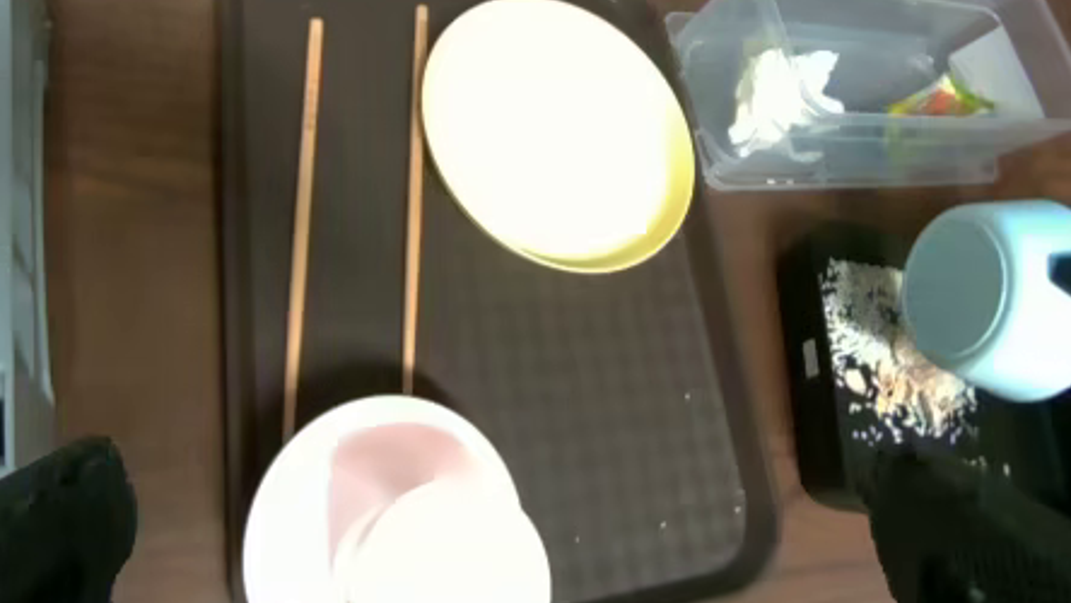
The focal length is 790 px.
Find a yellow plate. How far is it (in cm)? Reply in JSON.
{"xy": [553, 119], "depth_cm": 49.4}
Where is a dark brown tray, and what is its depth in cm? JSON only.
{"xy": [580, 360], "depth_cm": 44.4}
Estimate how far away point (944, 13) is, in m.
0.620
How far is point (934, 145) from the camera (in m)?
0.570
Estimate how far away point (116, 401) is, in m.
0.344
